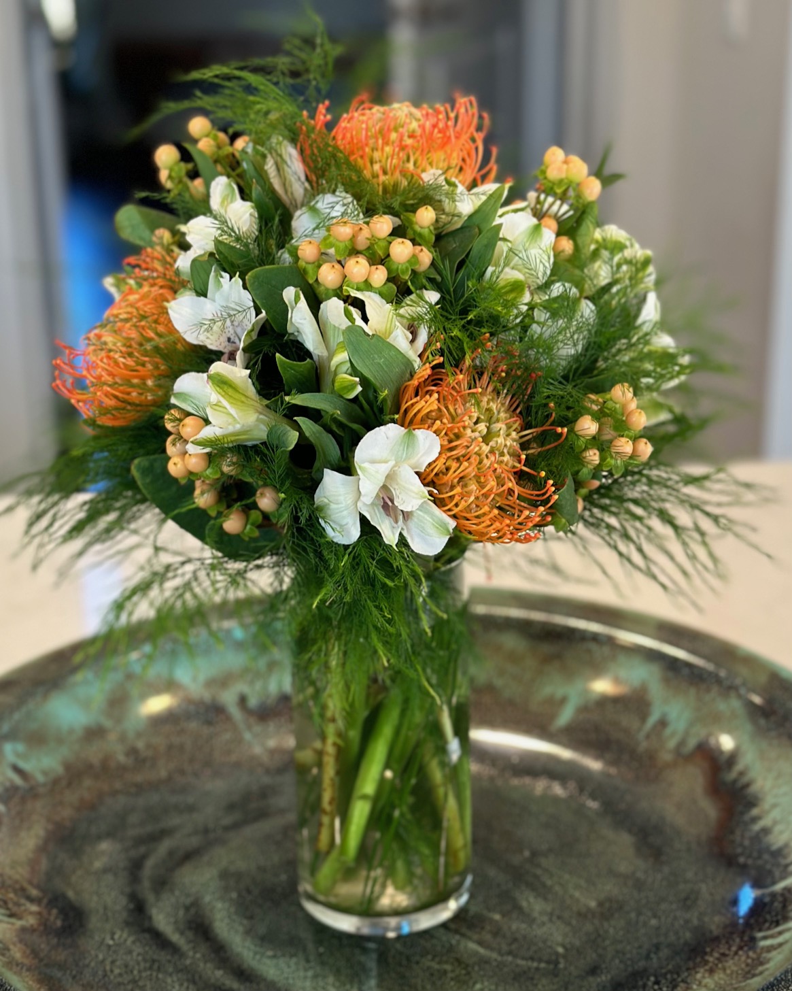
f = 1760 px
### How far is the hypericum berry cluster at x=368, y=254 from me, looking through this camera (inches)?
Close to 32in.

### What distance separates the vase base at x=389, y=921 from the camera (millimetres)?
Around 956mm.

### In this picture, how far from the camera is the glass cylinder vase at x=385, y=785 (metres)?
Looks like 0.95m.

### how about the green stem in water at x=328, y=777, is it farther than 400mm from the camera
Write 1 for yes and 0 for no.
1

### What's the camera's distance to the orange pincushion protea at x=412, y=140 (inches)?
About 34in from the camera.

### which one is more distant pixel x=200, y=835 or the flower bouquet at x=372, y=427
Pixel x=200, y=835, I'd say.

